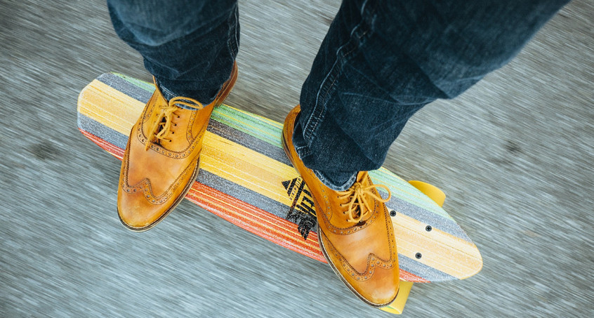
physical length of the skateboard = 27 inches
longest side of the brown leather shoe at x=352, y=230 = 12 inches
the skateboard width estimate = 7 inches
width across the brown leather shoe at x=352, y=230 = 4 inches
